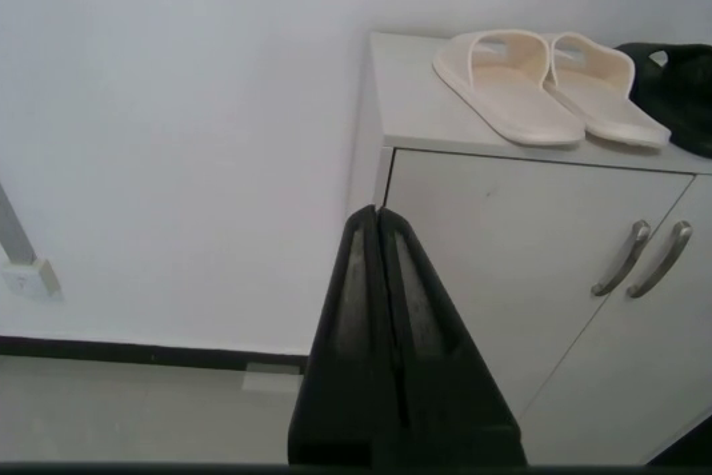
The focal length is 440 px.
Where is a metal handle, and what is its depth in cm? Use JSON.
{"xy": [682, 232], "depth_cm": 34.7}
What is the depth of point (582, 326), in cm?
43.3
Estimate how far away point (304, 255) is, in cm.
71.5
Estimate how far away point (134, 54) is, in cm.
52.0
